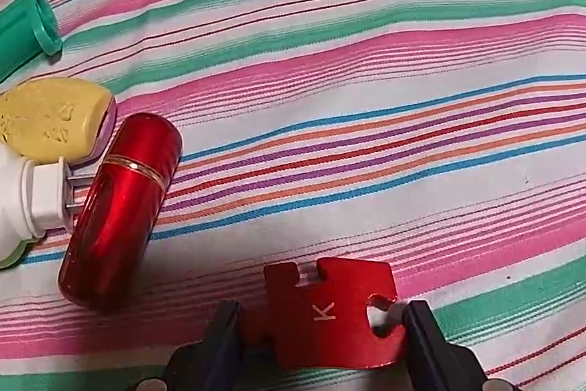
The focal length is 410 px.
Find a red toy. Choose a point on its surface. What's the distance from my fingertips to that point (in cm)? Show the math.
Where the fingertips would meet: pixel (326, 313), depth ~ 12.9 cm
Red toy: pixel (315, 324), depth ~ 11.0 cm
Forward = object depth - fingertip depth = 11.0 - 12.9 = -1.9 cm
Right of the fingertips ~ -0.3 cm
Down from the fingertips ~ -0.3 cm
Straight-line distance = sqrt(forward**2 + right**2 + down**2) = sqrt((-1.9)**2 + (-0.3)**2 + (-0.3)**2) = 1.9 cm
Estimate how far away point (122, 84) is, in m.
0.176
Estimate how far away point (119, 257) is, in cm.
12.3
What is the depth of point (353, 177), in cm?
14.7
